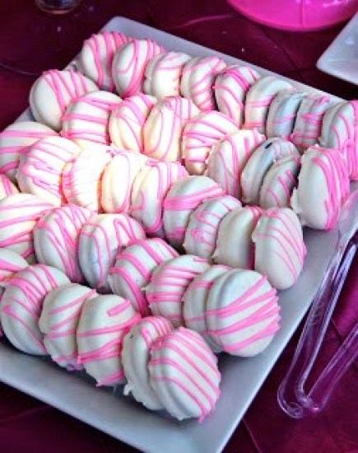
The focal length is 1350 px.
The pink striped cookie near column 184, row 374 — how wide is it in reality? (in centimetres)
~4.9 centimetres
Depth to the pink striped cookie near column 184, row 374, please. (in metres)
~0.702 metres
